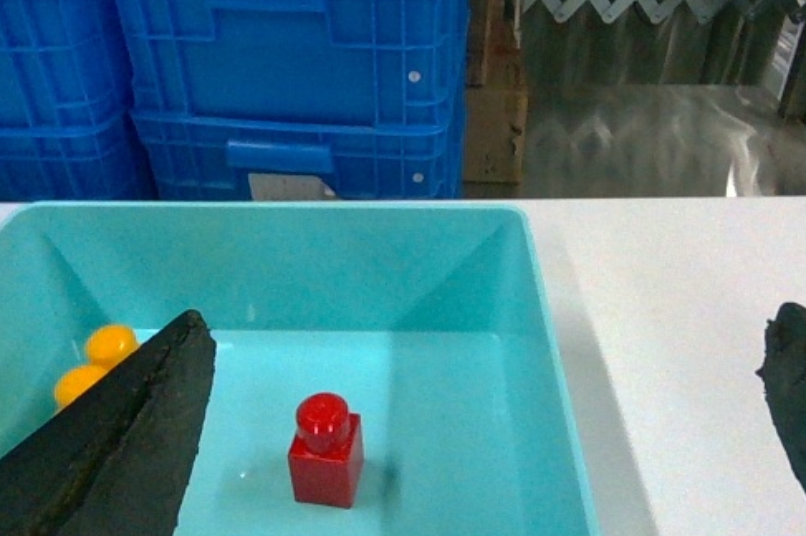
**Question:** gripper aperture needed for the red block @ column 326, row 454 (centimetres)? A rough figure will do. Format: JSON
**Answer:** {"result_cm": 4}

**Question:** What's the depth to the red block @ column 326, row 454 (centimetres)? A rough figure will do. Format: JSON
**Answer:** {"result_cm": 33}

